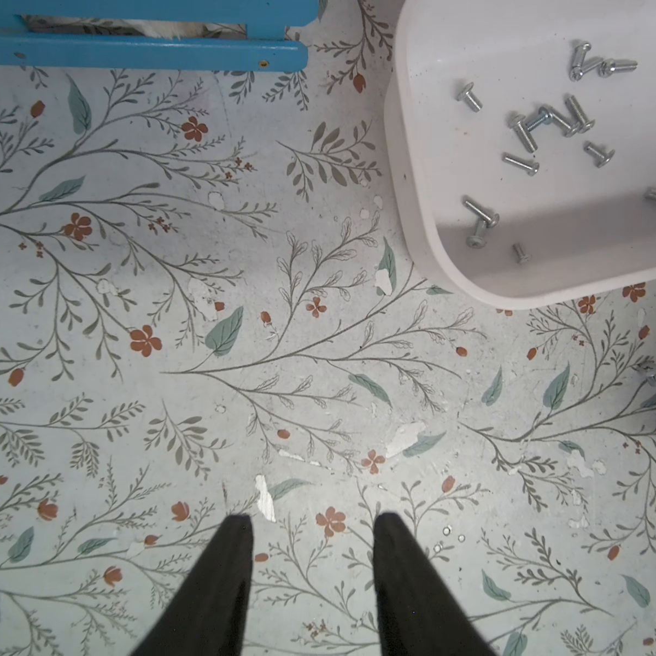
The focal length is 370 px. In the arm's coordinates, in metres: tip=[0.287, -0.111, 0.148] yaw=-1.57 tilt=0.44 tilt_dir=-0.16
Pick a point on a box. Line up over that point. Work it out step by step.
Box: pixel (410, 170)
Going straight down, the gripper lands at: (305, 401)
Offset right in the image ≈ 0.052 m
Offset up in the image ≈ 0.121 m
Image right, in the arm's axes = (cos(yaw), sin(yaw)) = (cos(-1.57), sin(-1.57)) = (0.001, -1.000)
Image up, in the arm's axes = (-sin(yaw), cos(yaw)) = (1.000, 0.001)
Move = offset right × image right + offset up × image up = 0.052 × (0.001, -1.000) + 0.121 × (1.000, 0.001) = (0.121, -0.052) m
New position = tip + move = (0.287, -0.111) + (0.121, -0.052) = (0.408, -0.163) m
Distance to move = √(0.121² + (-0.052)²) = 0.132 m
Lined up already (within 0.02 m)? 0.132 ≥ 0.02, so no
